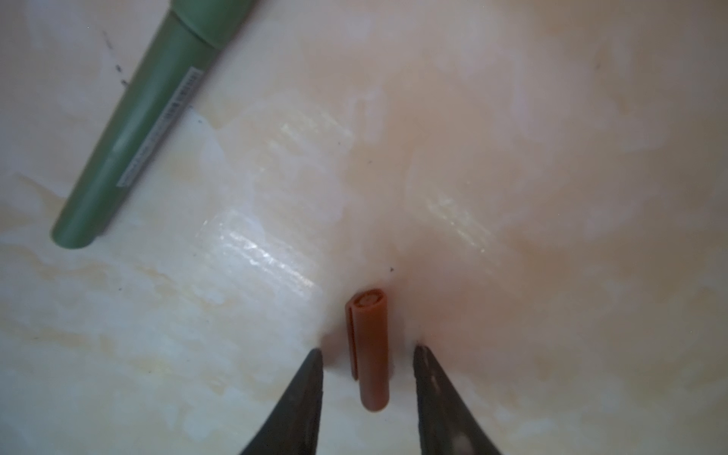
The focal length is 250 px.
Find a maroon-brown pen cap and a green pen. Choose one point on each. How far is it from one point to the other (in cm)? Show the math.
Maroon-brown pen cap: at (368, 319), depth ≈ 8.4 cm
Green pen: at (134, 130), depth ≈ 7.3 cm
Difference across the image ≈ 8.7 cm
Depth difference = 8.4 - 7.3 = 1.1 cm
Distance = √(difference across the image² + depth difference²) = √(8.7² + 1.1²) = 8.8 cm
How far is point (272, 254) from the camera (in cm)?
9.1
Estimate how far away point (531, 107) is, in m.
0.075
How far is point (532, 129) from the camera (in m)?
0.076
